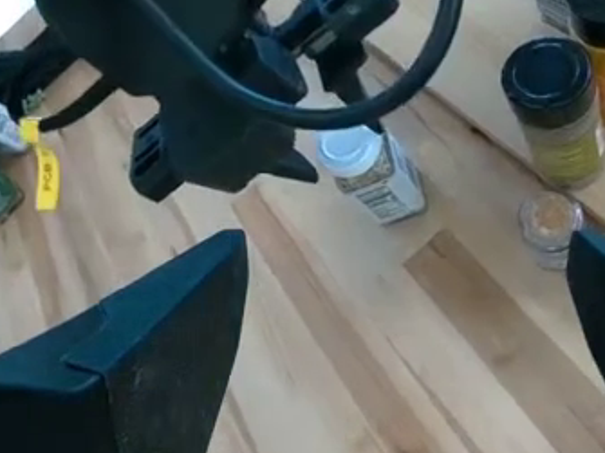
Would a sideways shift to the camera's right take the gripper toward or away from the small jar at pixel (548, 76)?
toward
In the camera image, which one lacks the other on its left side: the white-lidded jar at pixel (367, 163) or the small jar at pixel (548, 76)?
the white-lidded jar
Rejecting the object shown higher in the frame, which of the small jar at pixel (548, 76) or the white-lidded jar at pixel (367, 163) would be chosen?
the white-lidded jar
